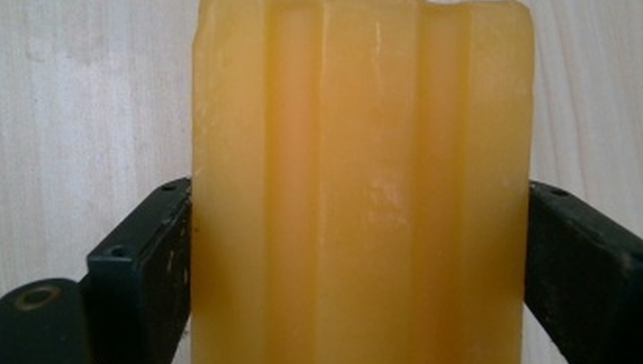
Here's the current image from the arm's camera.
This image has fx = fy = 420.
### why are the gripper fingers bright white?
They aren't white, the gripper fingers are black.

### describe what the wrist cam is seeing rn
An orange-yellow, slightly translucent block with lengthwise grooves sits between two black gripper fingers. The surface behind it is pale with a light wood grain.

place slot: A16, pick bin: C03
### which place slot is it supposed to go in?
It should go in place slot A16.

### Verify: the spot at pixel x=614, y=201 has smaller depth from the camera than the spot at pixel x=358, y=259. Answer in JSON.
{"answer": false}

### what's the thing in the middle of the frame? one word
Block

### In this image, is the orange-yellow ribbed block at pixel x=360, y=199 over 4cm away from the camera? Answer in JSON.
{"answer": true}

